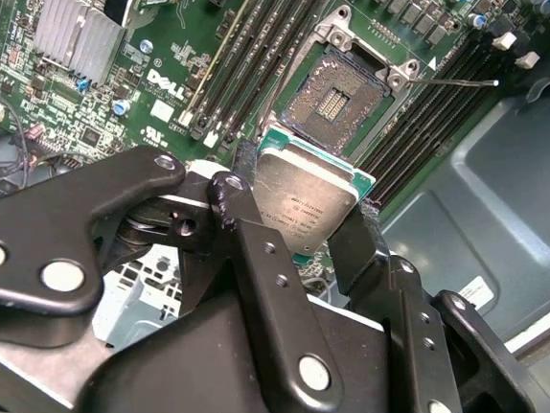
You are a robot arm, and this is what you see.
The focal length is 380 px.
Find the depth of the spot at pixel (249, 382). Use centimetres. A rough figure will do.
6 cm.
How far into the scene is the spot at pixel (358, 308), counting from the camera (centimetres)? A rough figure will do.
12 cm.
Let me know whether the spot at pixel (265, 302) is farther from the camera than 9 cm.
No.
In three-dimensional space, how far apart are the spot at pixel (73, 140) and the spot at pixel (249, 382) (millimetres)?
265 mm.
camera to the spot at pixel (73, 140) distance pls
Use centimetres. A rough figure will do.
27 cm.
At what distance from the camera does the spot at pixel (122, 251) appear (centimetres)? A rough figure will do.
10 cm.
